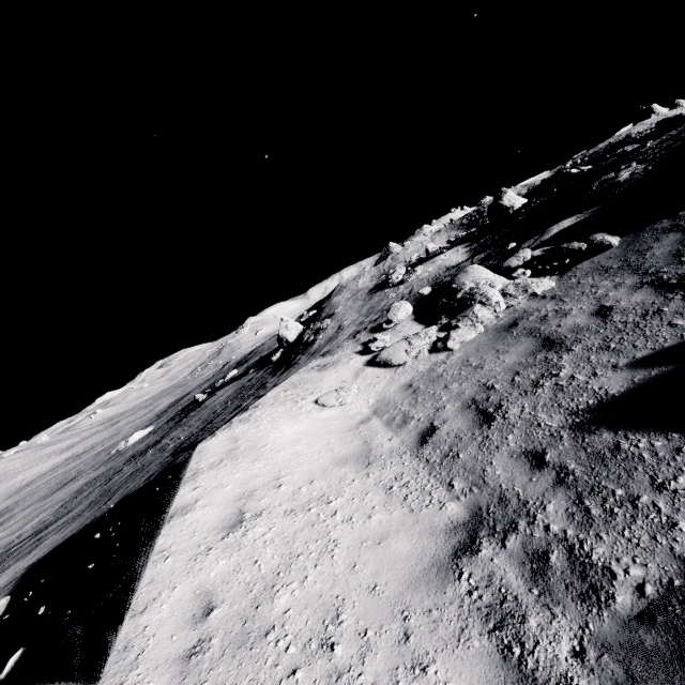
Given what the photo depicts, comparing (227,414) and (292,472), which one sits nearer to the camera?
(292,472)

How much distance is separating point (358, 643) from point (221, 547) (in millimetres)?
2350

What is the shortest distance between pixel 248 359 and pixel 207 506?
222 feet

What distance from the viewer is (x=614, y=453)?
3.76 meters

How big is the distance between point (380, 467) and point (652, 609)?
3517mm

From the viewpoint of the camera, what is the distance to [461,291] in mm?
10406

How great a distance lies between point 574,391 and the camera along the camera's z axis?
499 cm

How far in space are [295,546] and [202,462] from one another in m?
3.38

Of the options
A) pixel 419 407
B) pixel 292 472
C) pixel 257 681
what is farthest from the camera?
pixel 419 407

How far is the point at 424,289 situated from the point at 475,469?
9.23m

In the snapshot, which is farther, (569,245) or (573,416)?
(569,245)

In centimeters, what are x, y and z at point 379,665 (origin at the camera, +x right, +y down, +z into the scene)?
(29, 256, 272)

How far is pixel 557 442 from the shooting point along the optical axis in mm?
4316

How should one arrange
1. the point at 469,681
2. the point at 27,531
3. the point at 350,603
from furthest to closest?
the point at 27,531
the point at 350,603
the point at 469,681

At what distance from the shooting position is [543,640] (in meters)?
2.59

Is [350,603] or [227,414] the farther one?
[227,414]

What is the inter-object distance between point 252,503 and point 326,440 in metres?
2.09

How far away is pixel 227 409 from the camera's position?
32.0m

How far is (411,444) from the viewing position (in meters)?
6.02

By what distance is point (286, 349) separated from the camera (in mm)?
41156

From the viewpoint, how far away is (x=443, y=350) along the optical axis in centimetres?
896

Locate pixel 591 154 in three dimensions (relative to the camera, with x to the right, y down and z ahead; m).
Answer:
(35.19, -26.56, 48.44)

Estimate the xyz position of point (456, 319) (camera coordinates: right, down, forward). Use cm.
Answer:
(321, -65, 963)
